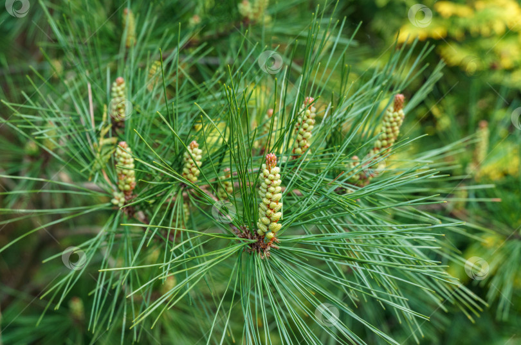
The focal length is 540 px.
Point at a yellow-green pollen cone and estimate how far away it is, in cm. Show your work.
Position in the image: (381, 142)
Edge pixels: (357, 185), (404, 97)
Size in pixels = sqrt((404 - 357)**2 + (185 - 97)**2) = 100 px
Physical size ~ 7.1 cm
Depth = focal length * physical size / size in pixels = 540 * 7.1 / 100 = 38.3 cm
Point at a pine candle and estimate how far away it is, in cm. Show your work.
Position in the image: (269, 199)
Edge pixels: (267, 241), (271, 153)
Size in pixels = sqrt((271 - 267)**2 + (241 - 153)**2) = 88 px
Physical size ~ 4.8 cm
Depth = focal length * physical size / size in pixels = 540 * 4.8 / 88 = 29.5 cm
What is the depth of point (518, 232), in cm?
51.7
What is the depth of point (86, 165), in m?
0.366
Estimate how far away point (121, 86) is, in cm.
40.4
